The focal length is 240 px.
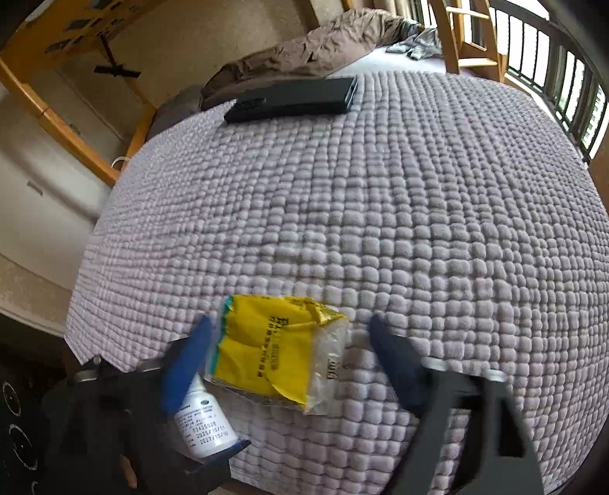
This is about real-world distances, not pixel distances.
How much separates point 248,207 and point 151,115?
1.912 metres

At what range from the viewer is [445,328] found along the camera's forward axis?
0.344 feet

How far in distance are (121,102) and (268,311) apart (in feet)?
7.522

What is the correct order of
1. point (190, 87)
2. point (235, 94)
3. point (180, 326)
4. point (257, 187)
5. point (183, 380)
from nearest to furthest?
point (183, 380), point (180, 326), point (257, 187), point (235, 94), point (190, 87)

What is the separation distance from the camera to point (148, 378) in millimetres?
64

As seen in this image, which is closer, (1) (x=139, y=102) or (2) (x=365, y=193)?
(2) (x=365, y=193)

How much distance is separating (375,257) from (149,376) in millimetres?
127

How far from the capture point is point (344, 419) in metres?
0.098

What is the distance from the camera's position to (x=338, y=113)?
204 mm

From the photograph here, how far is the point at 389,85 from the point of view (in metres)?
0.208

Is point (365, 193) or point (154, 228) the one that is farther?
point (154, 228)

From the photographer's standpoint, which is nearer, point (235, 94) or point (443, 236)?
point (443, 236)

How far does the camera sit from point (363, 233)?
0.142m

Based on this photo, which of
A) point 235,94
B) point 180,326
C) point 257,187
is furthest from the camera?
point 235,94

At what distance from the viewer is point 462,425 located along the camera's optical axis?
7.7cm

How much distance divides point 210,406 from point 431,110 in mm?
282

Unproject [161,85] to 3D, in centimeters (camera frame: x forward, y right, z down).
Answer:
(137.7, -115.7, -137.1)

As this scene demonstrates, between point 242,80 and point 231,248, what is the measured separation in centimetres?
142.1

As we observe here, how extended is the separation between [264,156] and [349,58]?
1374 mm

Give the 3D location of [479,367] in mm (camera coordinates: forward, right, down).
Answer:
(88, 94, 61)

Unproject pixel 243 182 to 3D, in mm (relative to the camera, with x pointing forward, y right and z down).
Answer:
(193, -51, -55)

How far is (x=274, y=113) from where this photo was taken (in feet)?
0.738

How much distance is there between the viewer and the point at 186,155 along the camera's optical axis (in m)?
0.257
